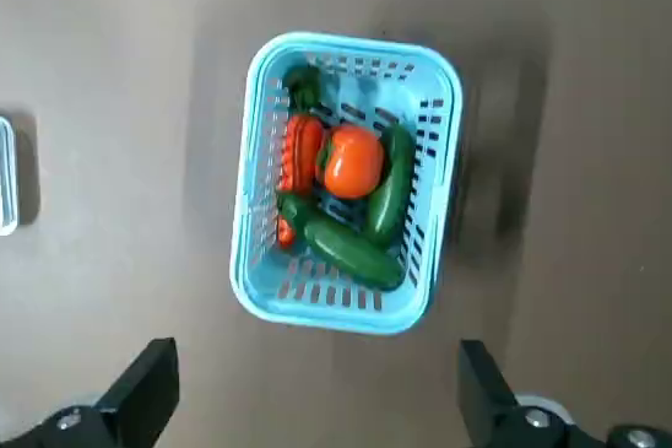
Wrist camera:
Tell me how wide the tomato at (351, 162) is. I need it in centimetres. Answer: About 7.1 cm.
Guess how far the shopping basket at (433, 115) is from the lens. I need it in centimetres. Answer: About 49.4 cm.
